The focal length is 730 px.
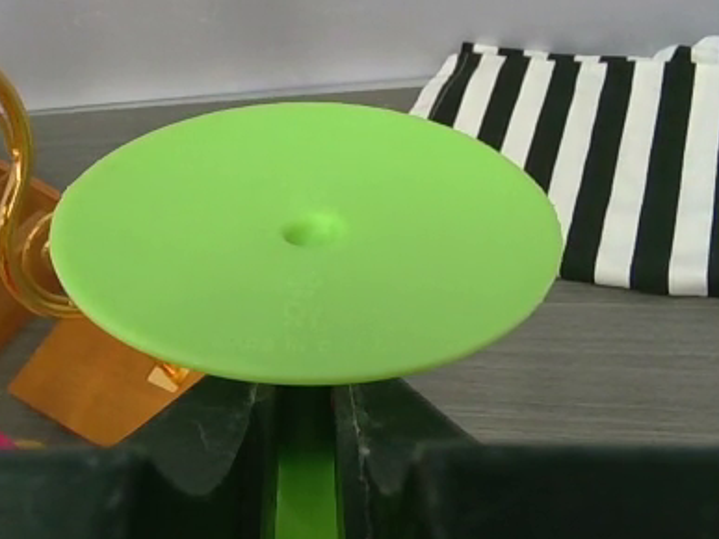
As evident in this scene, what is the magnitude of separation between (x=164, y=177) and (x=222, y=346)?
4.1 centimetres

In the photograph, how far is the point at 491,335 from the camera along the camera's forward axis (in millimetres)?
94

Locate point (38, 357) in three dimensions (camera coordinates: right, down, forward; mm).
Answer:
(-217, 59, 482)

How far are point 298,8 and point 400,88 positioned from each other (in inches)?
4.08

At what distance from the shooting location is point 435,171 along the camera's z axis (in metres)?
0.12

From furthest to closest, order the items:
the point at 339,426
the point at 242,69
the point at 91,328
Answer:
the point at 242,69 → the point at 91,328 → the point at 339,426

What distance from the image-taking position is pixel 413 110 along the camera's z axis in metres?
0.54

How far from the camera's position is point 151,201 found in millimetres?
114

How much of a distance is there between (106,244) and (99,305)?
0.54 inches

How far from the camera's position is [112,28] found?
0.62 meters

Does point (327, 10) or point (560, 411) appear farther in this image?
point (327, 10)

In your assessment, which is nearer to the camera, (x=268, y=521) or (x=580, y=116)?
(x=268, y=521)

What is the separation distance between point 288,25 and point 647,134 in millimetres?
290

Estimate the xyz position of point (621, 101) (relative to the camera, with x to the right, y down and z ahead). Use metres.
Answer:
(0.176, -0.114, 0.497)

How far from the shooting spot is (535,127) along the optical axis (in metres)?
0.50

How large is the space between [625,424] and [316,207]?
310mm

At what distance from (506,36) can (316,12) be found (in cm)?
14.9

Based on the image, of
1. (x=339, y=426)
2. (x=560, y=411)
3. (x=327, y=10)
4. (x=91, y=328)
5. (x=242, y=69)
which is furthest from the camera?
(x=242, y=69)

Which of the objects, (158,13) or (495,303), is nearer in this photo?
(495,303)

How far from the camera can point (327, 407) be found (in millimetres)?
108

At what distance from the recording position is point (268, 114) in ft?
0.45

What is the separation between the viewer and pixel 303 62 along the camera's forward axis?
0.62m

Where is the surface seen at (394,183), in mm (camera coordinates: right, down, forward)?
(6, -15, 123)
